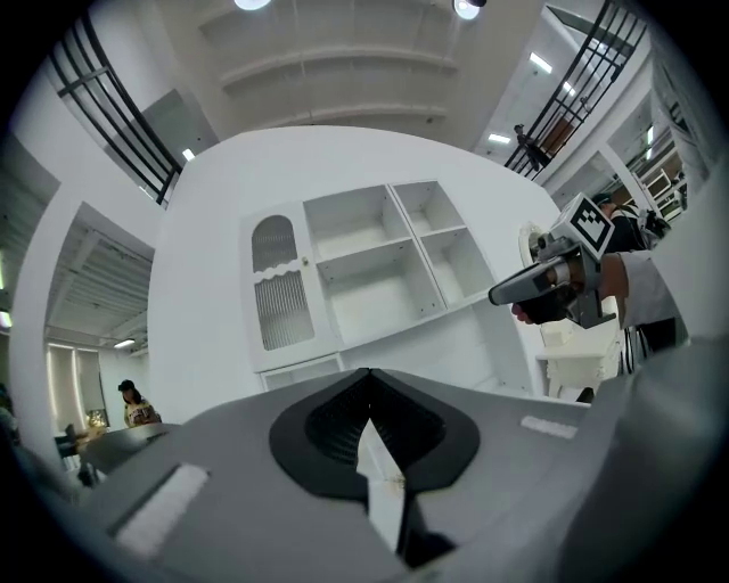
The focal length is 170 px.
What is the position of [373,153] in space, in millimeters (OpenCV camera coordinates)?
(48, -1076, 1154)

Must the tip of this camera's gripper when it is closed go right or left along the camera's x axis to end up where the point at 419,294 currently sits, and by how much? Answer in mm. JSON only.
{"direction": "right", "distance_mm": 225}

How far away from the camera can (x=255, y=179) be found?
1.021 m

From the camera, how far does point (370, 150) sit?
116.3 cm

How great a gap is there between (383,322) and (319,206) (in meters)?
0.621

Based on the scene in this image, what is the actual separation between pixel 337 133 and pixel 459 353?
1.942 m

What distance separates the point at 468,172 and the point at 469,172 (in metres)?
0.015

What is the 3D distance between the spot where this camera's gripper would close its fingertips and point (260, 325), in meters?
0.560

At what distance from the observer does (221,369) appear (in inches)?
25.92

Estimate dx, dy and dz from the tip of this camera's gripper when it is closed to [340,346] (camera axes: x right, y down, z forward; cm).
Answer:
(-9.5, 13.4, 42.5)

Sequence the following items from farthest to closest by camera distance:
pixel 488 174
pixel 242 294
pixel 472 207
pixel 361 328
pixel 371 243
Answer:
1. pixel 488 174
2. pixel 472 207
3. pixel 371 243
4. pixel 361 328
5. pixel 242 294

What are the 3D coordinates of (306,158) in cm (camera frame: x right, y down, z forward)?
(-46.1, -100.3, 109.9)

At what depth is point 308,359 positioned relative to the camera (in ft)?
1.647

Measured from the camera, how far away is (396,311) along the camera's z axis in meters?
0.810

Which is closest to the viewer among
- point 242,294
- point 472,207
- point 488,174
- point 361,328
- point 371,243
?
point 242,294

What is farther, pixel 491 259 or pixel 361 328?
pixel 491 259

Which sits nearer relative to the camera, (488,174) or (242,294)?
(242,294)

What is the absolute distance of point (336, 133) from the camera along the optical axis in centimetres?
123.9

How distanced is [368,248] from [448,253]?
0.503 metres

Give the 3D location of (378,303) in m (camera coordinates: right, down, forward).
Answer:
(0.057, 0.070, 0.817)

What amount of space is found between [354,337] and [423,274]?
1.340 feet

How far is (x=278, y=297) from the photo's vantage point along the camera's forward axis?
0.557m

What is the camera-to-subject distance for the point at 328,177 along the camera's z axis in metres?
1.036

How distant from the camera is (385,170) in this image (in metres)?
1.091

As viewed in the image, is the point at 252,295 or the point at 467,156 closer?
the point at 252,295

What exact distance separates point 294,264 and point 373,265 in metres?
0.362

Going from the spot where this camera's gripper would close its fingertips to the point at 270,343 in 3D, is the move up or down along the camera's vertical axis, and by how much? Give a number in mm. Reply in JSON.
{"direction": "down", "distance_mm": 128}
